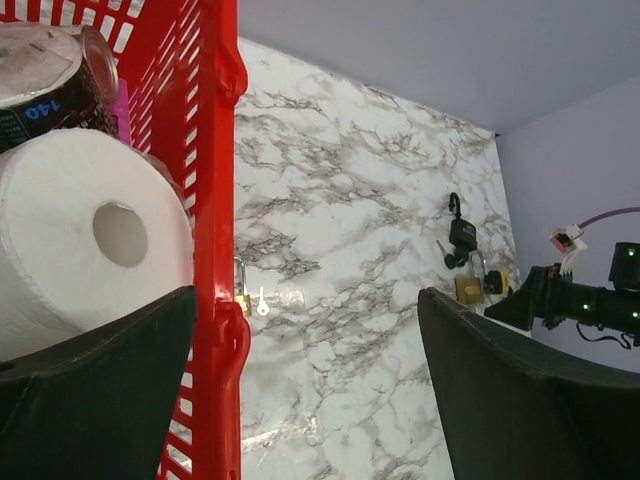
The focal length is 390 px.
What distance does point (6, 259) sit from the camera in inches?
5.68

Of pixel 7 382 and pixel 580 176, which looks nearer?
pixel 7 382

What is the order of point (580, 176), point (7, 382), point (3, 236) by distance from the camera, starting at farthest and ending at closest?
point (580, 176) > point (3, 236) > point (7, 382)

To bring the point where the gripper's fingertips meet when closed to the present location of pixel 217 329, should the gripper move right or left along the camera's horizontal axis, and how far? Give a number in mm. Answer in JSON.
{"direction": "left", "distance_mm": 50}

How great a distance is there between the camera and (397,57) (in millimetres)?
643

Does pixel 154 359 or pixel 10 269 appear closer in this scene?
pixel 154 359

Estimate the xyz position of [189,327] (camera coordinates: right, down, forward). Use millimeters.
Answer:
(-48, 30, 142)

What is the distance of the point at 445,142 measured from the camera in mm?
810

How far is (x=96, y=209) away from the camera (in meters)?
0.184

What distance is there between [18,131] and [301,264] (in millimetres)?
350

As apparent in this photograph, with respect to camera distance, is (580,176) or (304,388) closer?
(304,388)

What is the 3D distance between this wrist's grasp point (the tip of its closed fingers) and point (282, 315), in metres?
0.368

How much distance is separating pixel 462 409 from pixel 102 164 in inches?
7.59

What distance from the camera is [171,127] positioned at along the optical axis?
298 mm

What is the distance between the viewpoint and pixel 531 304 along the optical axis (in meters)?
0.588

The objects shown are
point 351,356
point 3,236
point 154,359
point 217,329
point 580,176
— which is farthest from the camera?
point 580,176

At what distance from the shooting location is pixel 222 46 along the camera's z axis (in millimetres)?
249

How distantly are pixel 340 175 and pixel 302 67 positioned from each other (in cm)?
18.1

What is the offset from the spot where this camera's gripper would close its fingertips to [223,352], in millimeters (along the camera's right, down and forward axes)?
(-47, 40, 62)

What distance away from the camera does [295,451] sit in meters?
0.479

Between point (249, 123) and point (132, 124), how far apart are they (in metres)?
0.182

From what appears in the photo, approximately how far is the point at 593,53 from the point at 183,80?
72.5cm

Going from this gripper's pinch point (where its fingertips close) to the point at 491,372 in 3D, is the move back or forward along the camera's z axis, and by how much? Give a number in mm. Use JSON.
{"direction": "back", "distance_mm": 64}

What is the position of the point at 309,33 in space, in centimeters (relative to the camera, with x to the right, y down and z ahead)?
(-1.9, -30.9, 57.0)

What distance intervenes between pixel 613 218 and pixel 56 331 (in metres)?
0.938

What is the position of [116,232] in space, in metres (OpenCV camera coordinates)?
(-0.107, -0.006, 0.201)

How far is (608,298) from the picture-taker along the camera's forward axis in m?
0.548
